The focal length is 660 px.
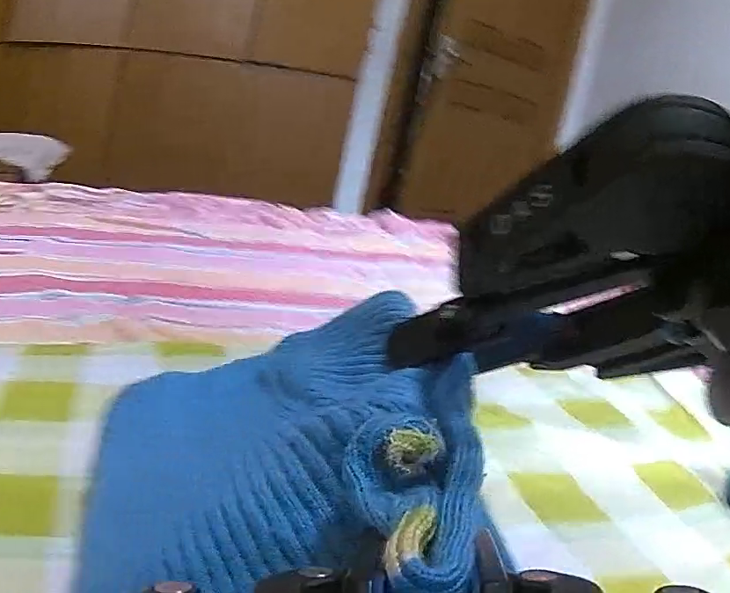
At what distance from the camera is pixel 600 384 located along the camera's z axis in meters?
0.61

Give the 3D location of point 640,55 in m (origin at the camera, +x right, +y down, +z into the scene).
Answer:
(1.237, -1.158, 2.724)

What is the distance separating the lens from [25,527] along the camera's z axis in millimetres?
282

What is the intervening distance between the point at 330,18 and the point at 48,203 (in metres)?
1.48

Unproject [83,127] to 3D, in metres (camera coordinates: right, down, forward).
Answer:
(-0.948, -0.589, 2.022)

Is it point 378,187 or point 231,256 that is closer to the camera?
point 231,256

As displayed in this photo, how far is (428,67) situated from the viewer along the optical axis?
8.948 ft

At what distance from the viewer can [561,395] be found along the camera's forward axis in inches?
22.38

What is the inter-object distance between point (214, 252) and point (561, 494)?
57.0 centimetres

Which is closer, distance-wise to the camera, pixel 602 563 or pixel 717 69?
pixel 602 563

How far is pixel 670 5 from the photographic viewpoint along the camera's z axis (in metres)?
2.55

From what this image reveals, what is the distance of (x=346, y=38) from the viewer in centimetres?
220.1

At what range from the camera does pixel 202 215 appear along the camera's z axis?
3.357ft

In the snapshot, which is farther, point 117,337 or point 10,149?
point 10,149

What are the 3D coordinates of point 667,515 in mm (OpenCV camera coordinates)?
(206, 146, 398)

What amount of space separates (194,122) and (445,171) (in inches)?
47.28

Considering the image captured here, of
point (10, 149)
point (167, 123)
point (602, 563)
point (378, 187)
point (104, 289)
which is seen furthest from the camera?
point (378, 187)

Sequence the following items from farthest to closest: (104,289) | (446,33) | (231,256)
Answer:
(446,33) → (231,256) → (104,289)

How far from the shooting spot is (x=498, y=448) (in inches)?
17.60

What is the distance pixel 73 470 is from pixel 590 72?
3.25 m

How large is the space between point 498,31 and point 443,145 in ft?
1.93

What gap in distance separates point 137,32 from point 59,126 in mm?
399

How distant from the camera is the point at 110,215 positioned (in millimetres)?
923
